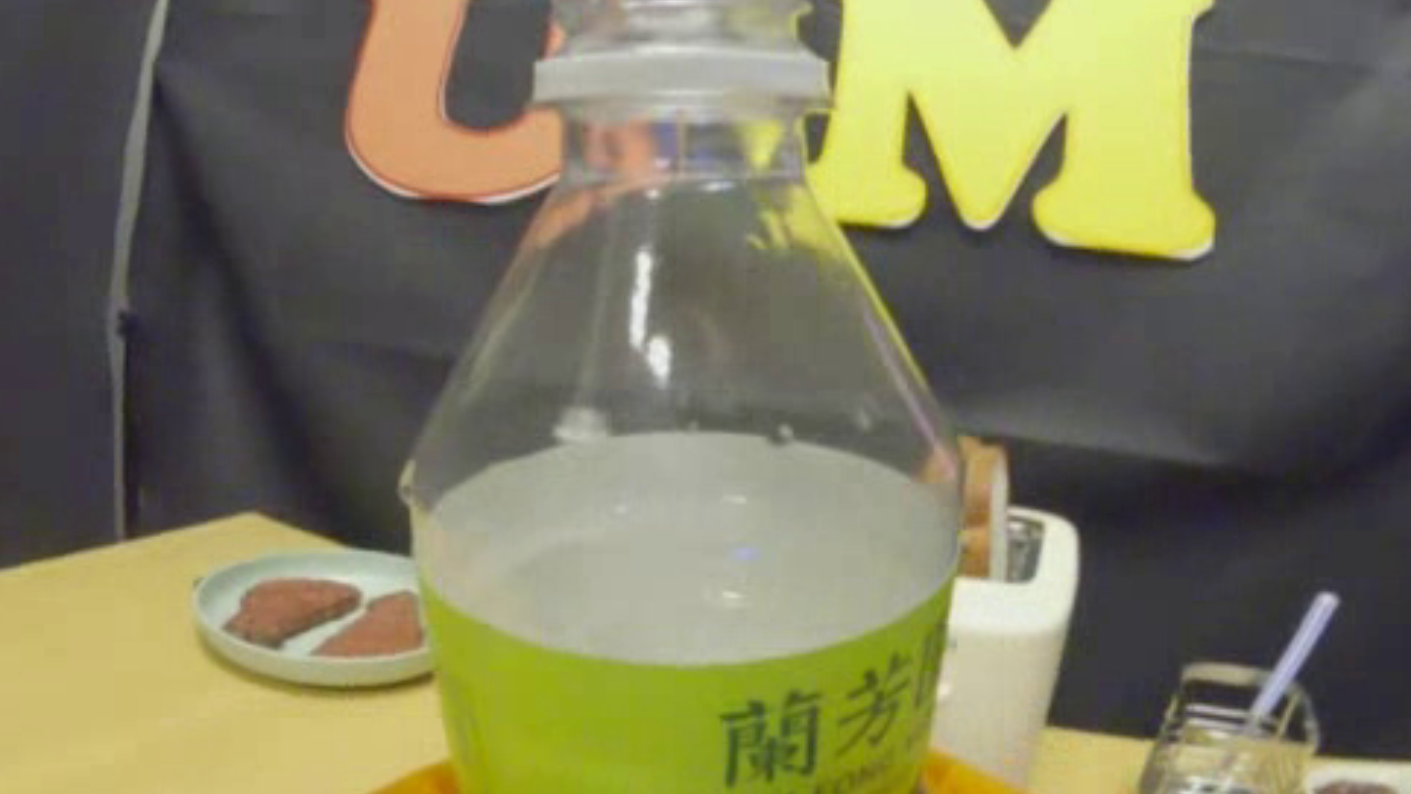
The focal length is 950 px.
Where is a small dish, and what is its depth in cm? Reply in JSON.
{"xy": [384, 575], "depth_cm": 66.3}
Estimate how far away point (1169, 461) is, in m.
0.611
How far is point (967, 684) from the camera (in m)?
0.378
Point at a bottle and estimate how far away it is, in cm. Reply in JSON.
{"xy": [683, 479], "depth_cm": 8.7}
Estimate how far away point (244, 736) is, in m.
0.442
